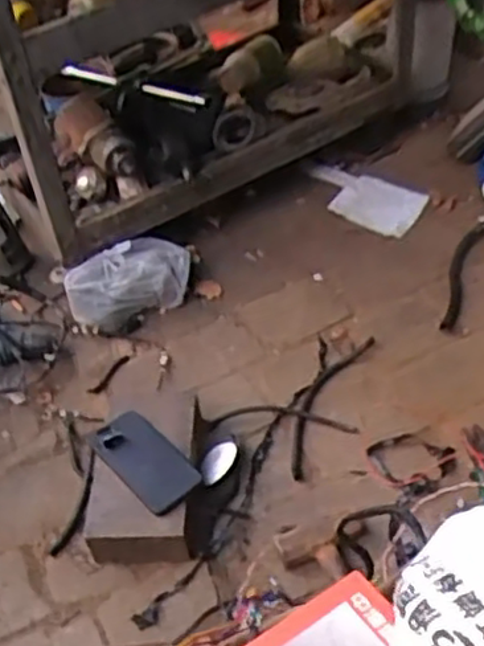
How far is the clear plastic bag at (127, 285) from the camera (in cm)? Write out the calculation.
Opposite edges: (68, 306), (191, 254)
True span: about 20.0 cm
Apparent span = sqrt((191 - 68)^2 + (306 - 254)^2) = 134 px
Focal length: about 810 px
Depth = focal length * true span / apparent span = 810 * 20.0 / 134 = 120.9 cm
